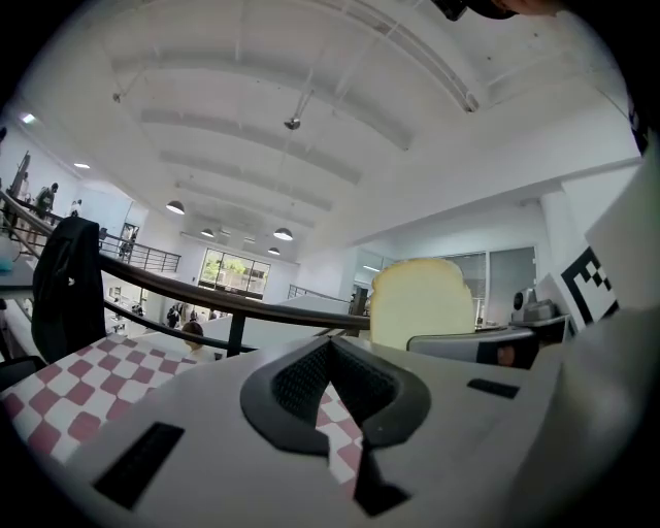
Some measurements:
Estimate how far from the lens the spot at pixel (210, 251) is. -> 5.20 m.
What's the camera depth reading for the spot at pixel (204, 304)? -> 0.54 m.
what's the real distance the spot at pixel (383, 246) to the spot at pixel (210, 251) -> 6.11 m.
